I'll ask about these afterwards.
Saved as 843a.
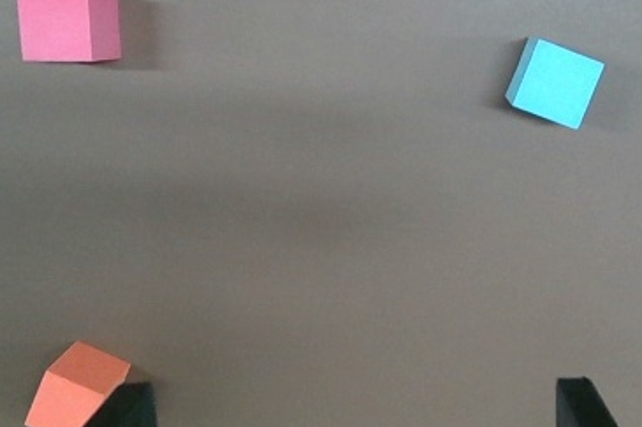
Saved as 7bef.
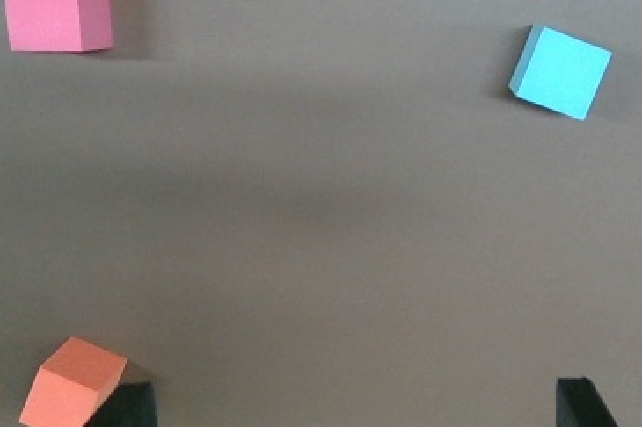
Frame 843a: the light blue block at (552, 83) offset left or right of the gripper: 137 mm to the right
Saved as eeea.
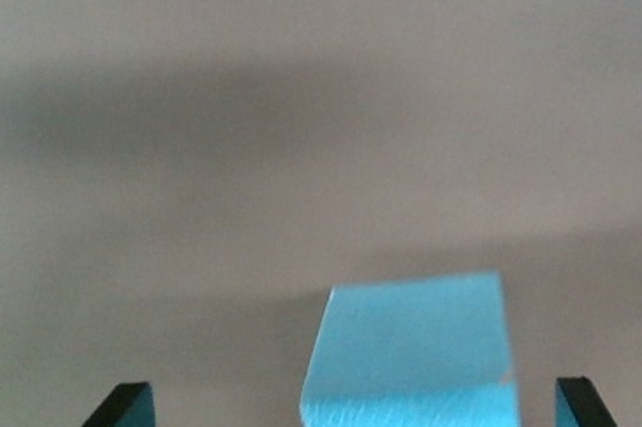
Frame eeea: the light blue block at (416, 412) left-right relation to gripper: Right
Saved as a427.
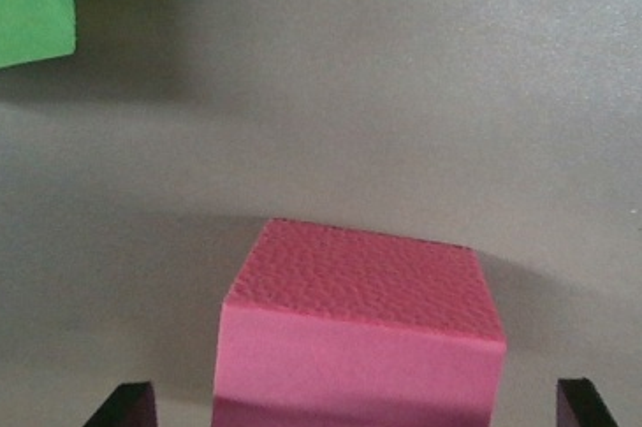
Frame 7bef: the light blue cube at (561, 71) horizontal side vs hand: Right
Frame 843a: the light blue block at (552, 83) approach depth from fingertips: 404 mm
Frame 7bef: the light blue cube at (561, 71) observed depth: 538 mm
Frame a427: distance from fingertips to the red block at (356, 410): 19 mm
